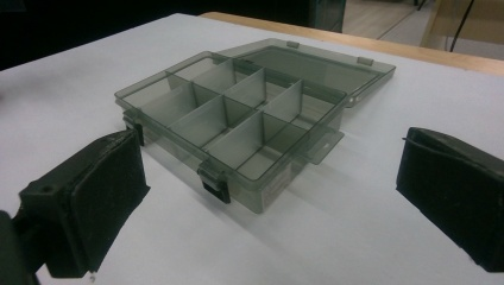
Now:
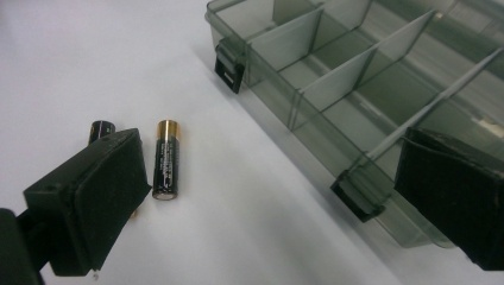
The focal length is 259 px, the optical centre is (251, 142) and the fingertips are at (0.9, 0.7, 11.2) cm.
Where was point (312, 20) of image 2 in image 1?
[187, 89]
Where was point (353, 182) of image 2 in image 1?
[202, 171]
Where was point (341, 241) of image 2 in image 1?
[213, 221]
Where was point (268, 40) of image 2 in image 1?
[155, 106]
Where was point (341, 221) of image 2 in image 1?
[215, 209]
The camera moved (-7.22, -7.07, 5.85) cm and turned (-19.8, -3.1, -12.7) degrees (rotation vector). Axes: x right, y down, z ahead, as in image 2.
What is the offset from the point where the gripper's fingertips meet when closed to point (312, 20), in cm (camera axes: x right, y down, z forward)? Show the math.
Same point in image 1: (187, 89)
Lens distortion: small
With the camera's turn undone = (187, 89) rotated by (19.8, 3.1, 12.7) degrees = (219, -28)
Shift in x = 219 - 312 = -93 px
Pixels from centre = 219 - 251 = -32 px
Depth = (focal length × move right - pixels from centre × move ahead) / shift = (259 × (-7.22) - (-32) × 5.85) / (-93) = (-1869.98 - (-187.2)) / (-93) = -1682.78 / (-93) = 18.1 cm
Right of the camera = (x - centre x) × depth / focal length = (312 - 251) × 18.1 / 259 = 4.3 cm
Down from the camera = (y - centre y) × depth / focal length = (20 - 142) × 18.1 / 259 = -8.5 cm
Offset = (right, down, depth) - fingertips = (4.3, -8.5, 18.1) - (0.9, 0.7, 11.2) = (3.4, -9.2, 6.9) cm
Between the fingers? no
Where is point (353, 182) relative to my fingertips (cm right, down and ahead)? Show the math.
Same point in image 1: (202, 171)
Lens distortion: small
With the camera's turn undone = (202, 171) rotated by (19.8, 3.1, 12.7) degrees = (220, 71)
Shift in x = 220 - 353 = -133 px
Pixels from centre = 220 - 251 = -31 px
Depth = (focal length × move right - pixels from centre × move ahead) / shift = (259 × (-7.22) - (-31) × 5.85) / (-133) = (-1869.98 - (-181.35)) / (-133) = -1688.63 / (-133) = 12.7 cm
Right of the camera = (x - centre x) × depth / focal length = (353 - 251) × 12.7 / 259 = 5.0 cm
Down from the camera = (y - centre y) × depth / focal length = (182 - 142) × 12.7 / 259 = 2.0 cm
Offset = (right, down, depth) - fingertips = (5.0, 2.0, 12.7) - (0.9, 0.7, 11.2) = (4.1, 1.3, 1.5) cm
Between the fingers? maybe
